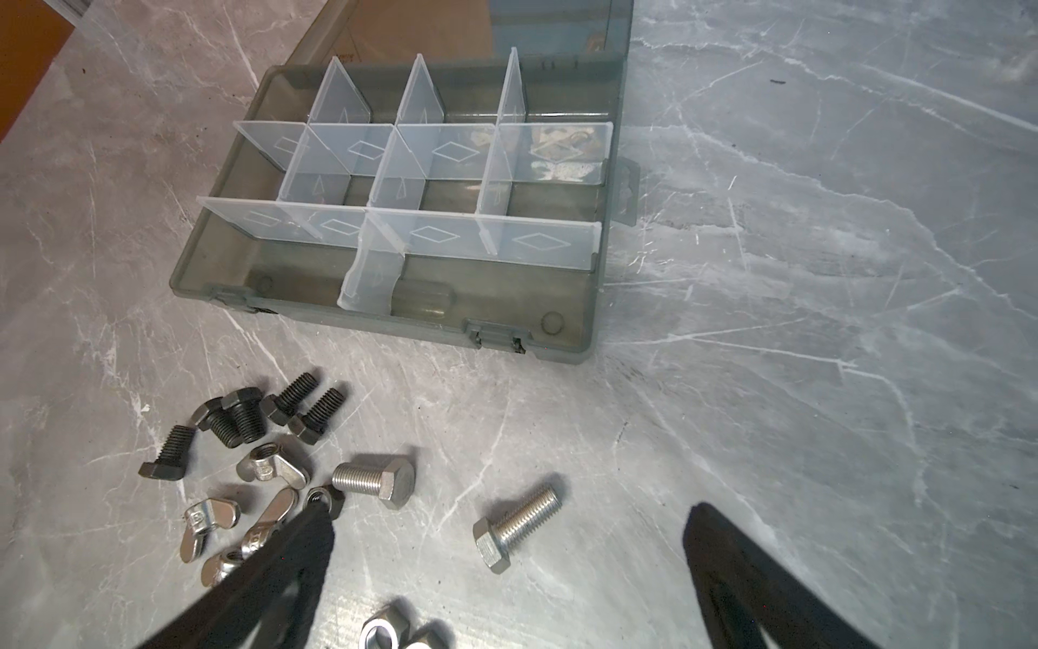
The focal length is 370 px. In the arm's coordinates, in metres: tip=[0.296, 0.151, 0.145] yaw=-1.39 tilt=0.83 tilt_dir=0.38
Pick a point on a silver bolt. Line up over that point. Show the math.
Silver bolt: at (499, 537)
Going straight down, the gripper lands at: (549, 484)
Gap right in the picture ≈ -0.028 m
Gap up in the picture ≈ -0.024 m
Picture right, in the arm's axes = (cos(yaw), sin(yaw)) = (cos(-1.39), sin(-1.39)) = (0.180, -0.984)
Picture up, in the arm's axes = (-sin(yaw), cos(yaw)) = (0.984, 0.180)
Move = gap right × picture right + gap up × picture up = -0.028 × (0.180, -0.984) + (-0.024) × (0.984, 0.180) = (-0.029, 0.023) m
New position = tip + move = (0.296, 0.151) + (-0.029, 0.023) = (0.267, 0.174) m
Length of the move = √((-0.029)² + 0.023²) = 0.037 m
Lined up before moving (within 0.02 m)? 0.037 ≥ 0.02, so no
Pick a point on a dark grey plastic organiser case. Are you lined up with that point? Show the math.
Dark grey plastic organiser case: at (473, 303)
Going straight down, the gripper lands at: (549, 484)
Gap right in the picture ≈ -0.049 m
Gap up in the picture ≈ 0.111 m
Picture right, in the arm's axes = (cos(yaw), sin(yaw)) = (cos(-1.39), sin(-1.39)) = (0.180, -0.984)
Picture up, in the arm's axes = (-sin(yaw), cos(yaw)) = (0.984, 0.180)
Move = gap right × picture right + gap up × picture up = -0.049 × (0.180, -0.984) + 0.111 × (0.984, 0.180) = (0.100, 0.068) m
New position = tip + move = (0.296, 0.151) + (0.100, 0.068) = (0.396, 0.219) m
Length of the move = √(0.100² + 0.068²) = 0.121 m
Lined up (within 0.02 m)? 0.121 ≥ 0.02, so no
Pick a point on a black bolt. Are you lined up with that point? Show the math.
Black bolt: at (167, 467)
Going straight down, the gripper lands at: (549, 484)
Gap right in the picture ≈ -0.265 m
Gap up in the picture ≈ 0.009 m
Picture right, in the arm's axes = (cos(yaw), sin(yaw)) = (cos(-1.39), sin(-1.39)) = (0.180, -0.984)
Picture up, in the arm's axes = (-sin(yaw), cos(yaw)) = (0.984, 0.180)
Move = gap right × picture right + gap up × picture up = -0.265 × (0.180, -0.984) + 0.009 × (0.984, 0.180) = (-0.039, 0.262) m
New position = tip + move = (0.296, 0.151) + (-0.039, 0.262) = (0.257, 0.413) m
Length of the move = √((-0.039)² + 0.262²) = 0.265 m
Lined up (within 0.02 m)? 0.265 ≥ 0.02, so no
